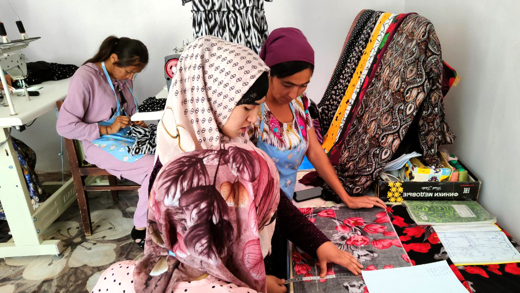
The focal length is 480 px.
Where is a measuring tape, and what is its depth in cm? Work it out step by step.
Pixel: (319, 277)
Edge pixels: (284, 281), (359, 276)
Apparent size = √((359 − 284)² + (281 − 276)²) = 75 px
Real size ≈ 20.6 cm
Distance from the camera = focal length × real size / apparent size = 480 × 20.6 / 75 = 131.8 cm
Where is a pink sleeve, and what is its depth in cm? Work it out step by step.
Pixel: (77, 112)
Edge pixels: (76, 74), (77, 139)
Apparent size = √((77 − 76)² + (139 − 74)²) = 65 px
Real size ≈ 30.8 cm
Distance from the camera = focal length × real size / apparent size = 480 × 30.8 / 65 = 227.4 cm
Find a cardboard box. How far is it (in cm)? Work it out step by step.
Pixel: (428, 189)
Edge pixels: (375, 192), (479, 188)
Apparent size = √((479 − 375)² + (192 − 188)²) = 104 px
Real size ≈ 36.1 cm
Distance from the camera = focal length × real size / apparent size = 480 × 36.1 / 104 = 166.6 cm
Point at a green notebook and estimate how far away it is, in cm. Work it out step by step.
Pixel: (447, 212)
Edge pixels: (407, 210), (495, 217)
Apparent size = √((495 − 407)² + (217 − 210)²) = 88 px
Real size ≈ 29.0 cm
Distance from the camera = focal length × real size / apparent size = 480 × 29.0 / 88 = 158.2 cm
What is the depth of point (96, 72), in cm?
232.9
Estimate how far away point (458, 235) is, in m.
1.472
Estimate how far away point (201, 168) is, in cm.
92.9
